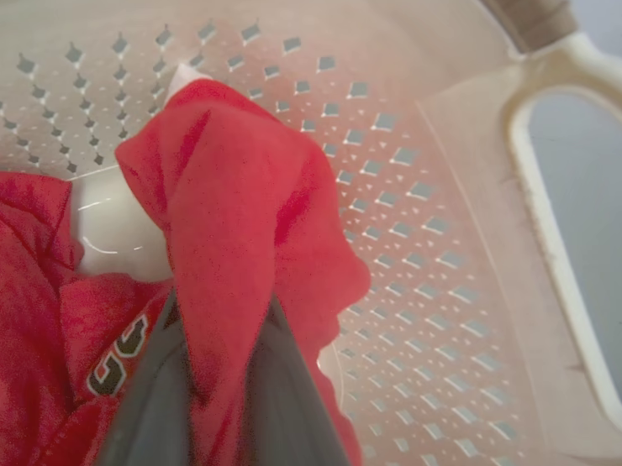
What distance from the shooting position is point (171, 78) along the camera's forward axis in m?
0.141

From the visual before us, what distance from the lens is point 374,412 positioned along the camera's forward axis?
0.781 feet

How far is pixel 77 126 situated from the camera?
0.146 m

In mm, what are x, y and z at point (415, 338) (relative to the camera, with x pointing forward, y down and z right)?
(214, 52, 49)

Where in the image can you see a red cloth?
(234,202)

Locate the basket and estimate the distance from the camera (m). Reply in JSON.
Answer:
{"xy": [452, 286], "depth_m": 0.186}

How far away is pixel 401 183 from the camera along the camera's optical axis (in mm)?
182

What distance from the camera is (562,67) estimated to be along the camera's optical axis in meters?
0.120

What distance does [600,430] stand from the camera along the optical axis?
0.148m

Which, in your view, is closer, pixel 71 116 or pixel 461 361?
pixel 71 116

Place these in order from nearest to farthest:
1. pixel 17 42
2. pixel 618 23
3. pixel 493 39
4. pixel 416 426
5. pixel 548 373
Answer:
pixel 17 42
pixel 493 39
pixel 548 373
pixel 416 426
pixel 618 23

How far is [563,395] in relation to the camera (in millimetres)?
158

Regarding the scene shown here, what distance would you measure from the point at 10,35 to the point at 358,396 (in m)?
0.236

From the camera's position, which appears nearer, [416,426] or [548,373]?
[548,373]

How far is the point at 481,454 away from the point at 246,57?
0.607ft

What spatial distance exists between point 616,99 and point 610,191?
0.861ft

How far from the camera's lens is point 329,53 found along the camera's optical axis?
0.147 meters

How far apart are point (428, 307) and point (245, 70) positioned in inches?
5.14

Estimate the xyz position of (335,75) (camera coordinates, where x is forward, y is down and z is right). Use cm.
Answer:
(15.7, -5.7, 0.8)
